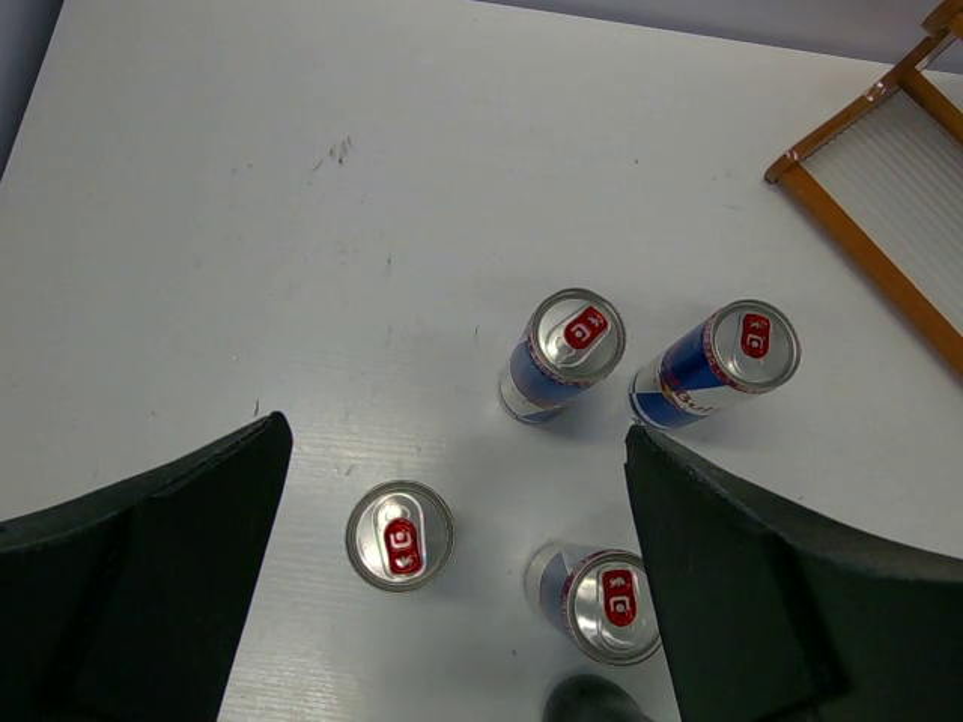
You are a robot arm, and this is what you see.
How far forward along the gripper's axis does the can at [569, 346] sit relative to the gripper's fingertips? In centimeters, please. Looks like 12.2 cm.
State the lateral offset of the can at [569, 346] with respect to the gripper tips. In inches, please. Close to 2.0 in right.
